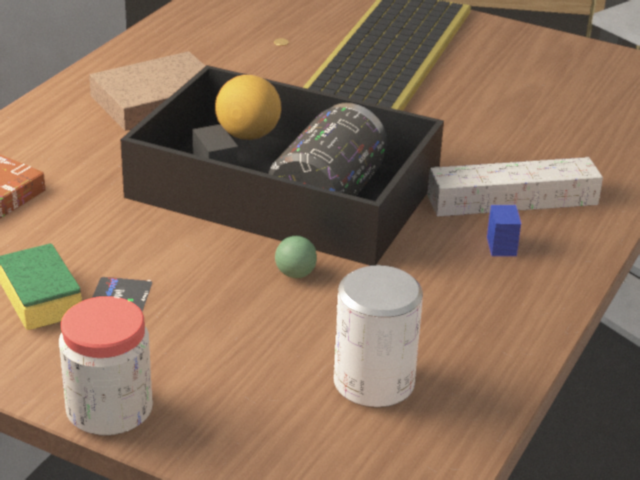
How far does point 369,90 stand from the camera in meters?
1.673

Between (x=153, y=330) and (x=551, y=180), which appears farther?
(x=551, y=180)

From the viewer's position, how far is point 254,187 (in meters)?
1.393

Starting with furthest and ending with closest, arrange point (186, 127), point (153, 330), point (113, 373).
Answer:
point (186, 127) → point (153, 330) → point (113, 373)

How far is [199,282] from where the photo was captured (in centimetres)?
135.0

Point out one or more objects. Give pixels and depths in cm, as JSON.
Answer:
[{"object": "can", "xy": [377, 335], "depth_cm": 114.9}, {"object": "keyboard", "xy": [390, 51], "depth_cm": 176.7}]

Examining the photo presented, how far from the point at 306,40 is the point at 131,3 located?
7.882ft

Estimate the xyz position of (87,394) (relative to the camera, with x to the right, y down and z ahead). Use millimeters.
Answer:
(-197, 131, 1127)

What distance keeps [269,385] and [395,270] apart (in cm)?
15.9

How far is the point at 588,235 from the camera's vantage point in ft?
4.741

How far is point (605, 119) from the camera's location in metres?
1.665

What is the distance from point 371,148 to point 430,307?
215mm

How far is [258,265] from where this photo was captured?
1.378 m

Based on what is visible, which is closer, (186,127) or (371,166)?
(371,166)

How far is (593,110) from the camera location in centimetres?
168.3

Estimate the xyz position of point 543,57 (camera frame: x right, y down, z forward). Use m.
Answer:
(0.303, -0.247, 1.805)

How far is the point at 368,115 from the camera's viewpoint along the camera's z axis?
1479 millimetres

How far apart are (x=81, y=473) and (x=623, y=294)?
1.233m
